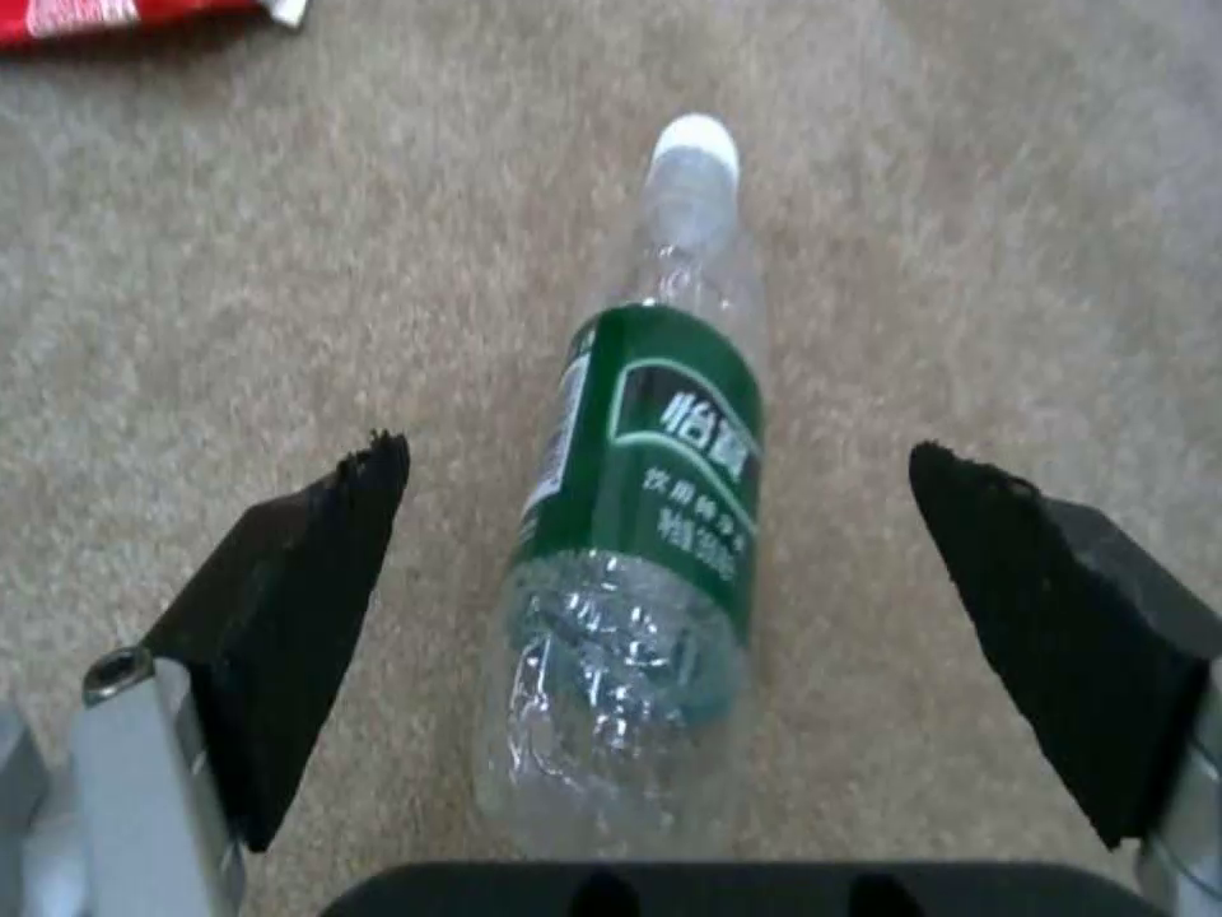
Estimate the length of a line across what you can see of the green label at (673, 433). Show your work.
Physical size ≈ 5.4 cm
Endpoints: (639, 556), (704, 323)
Size in the image = √((704 − 639)² + (556 − 323)²) = 242 px
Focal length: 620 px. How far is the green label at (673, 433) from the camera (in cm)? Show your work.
Distance from the camera = focal length × physical size / size in the image = 620 × 5.4 / 242 = 13.8 cm
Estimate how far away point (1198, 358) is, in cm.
27.8
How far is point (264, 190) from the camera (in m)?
0.216
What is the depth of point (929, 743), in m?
0.192
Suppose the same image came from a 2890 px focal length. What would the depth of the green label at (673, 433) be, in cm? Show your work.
Distance from the camera = focal length × physical size / size in the image = 2890 × 5.4 / 242 = 64.5 cm
